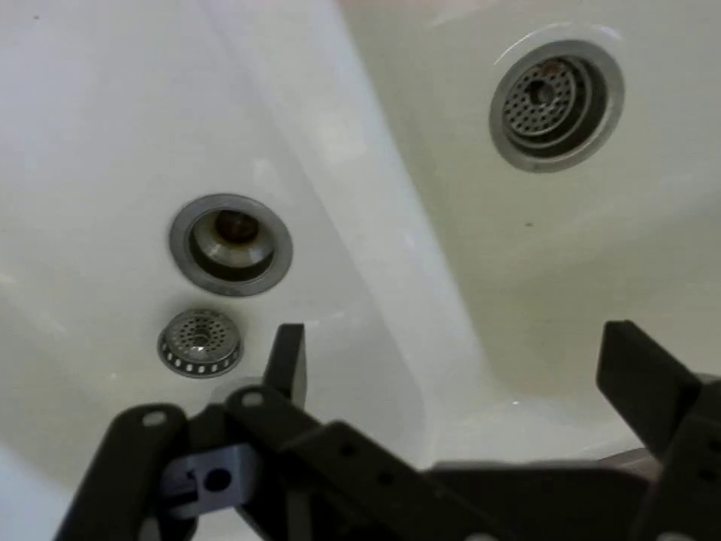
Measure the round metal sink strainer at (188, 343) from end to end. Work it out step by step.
Real size ≈ 8.3 cm
Endpoints: (158, 343), (241, 343)
Apparent size = 241 − 158 = 83 px
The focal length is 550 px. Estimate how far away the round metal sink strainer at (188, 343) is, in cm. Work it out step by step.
Depth = focal length × real size / apparent size = 550 × 8.3 / 83 = 55.0 cm
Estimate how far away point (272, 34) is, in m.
0.266
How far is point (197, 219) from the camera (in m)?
0.506
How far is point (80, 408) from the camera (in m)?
0.587
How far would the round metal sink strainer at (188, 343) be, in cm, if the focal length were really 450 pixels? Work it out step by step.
Depth = focal length × real size / apparent size = 450 × 8.3 / 83 = 45.0 cm
